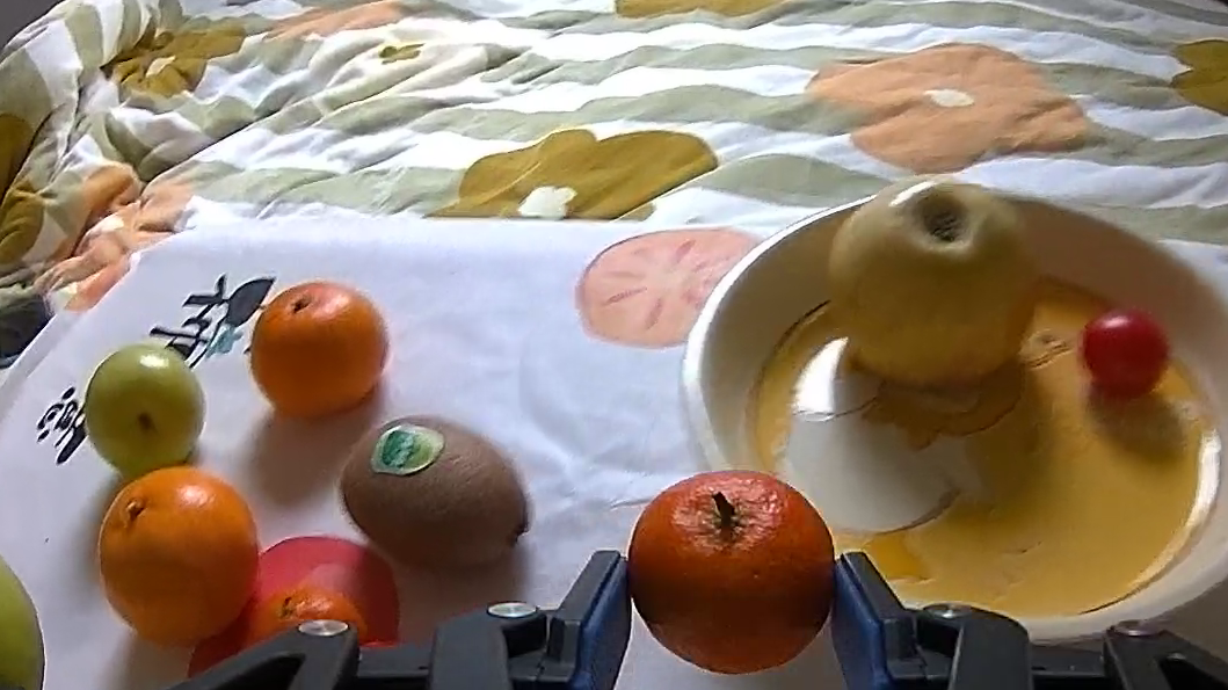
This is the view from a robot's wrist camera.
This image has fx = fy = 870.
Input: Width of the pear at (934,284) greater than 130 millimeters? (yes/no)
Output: no
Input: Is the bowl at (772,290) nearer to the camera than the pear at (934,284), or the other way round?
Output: the pear
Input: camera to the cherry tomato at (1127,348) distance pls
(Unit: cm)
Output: 27 centimeters
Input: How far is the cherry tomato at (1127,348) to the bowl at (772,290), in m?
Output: 0.13 meters
